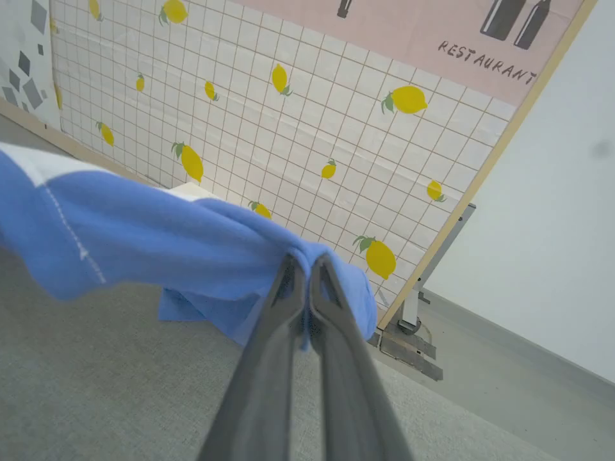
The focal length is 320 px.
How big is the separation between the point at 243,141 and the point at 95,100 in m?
0.544

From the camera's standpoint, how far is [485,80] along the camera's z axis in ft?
1.882

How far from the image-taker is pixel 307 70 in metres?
0.678

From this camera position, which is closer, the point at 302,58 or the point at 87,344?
the point at 87,344

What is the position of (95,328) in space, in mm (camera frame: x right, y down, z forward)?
(-169, 79, 242)

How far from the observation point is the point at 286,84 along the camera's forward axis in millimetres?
708

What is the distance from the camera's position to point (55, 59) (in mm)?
935

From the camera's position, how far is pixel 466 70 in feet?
1.896

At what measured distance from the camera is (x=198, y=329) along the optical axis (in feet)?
0.913

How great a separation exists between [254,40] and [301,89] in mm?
153

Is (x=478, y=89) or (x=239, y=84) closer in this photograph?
(x=478, y=89)

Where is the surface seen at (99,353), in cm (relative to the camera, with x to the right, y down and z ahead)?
(-15.6, 9.2, 22.7)

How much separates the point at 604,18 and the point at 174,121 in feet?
3.233

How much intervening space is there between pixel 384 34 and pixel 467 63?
6.45 inches

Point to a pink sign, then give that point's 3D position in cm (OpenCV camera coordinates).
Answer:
[461, 38], at (27.4, -34.2, 56.2)

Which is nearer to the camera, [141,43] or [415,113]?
[415,113]

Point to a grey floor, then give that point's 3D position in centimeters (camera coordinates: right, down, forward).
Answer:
(525,397), at (57.9, 44.5, 84.3)

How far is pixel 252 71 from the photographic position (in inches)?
28.50

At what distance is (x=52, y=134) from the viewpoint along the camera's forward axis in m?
1.084
